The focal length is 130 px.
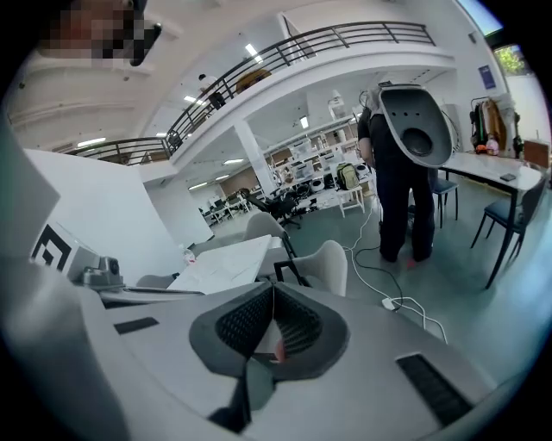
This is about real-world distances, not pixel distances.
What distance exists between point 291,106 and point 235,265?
151.09 inches

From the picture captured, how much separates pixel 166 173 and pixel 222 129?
2.219 meters

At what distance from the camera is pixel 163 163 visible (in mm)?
2985

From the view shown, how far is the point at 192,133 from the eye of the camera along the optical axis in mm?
2517

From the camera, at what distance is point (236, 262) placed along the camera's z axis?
677mm

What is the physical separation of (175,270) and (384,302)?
2.249 meters

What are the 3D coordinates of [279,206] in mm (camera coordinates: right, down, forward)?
(63, -228, 2267)

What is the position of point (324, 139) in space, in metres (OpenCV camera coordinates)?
(0.918, -1.482, 2.131)

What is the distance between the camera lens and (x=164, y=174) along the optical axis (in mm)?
3001

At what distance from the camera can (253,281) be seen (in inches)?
19.74

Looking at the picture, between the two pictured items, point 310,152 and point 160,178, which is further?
point 160,178

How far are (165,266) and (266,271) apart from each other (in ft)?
4.517

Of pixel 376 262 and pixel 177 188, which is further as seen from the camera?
pixel 177 188

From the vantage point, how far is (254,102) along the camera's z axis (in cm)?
200.4

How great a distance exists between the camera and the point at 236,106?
206.4cm

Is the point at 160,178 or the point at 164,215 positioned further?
the point at 164,215

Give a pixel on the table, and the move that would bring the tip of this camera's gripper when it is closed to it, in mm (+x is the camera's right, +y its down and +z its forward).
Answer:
(227, 263), offset (-266, 202, 590)

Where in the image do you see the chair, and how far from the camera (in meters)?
(326, 263), 0.475 meters

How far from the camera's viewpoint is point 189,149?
9.278ft
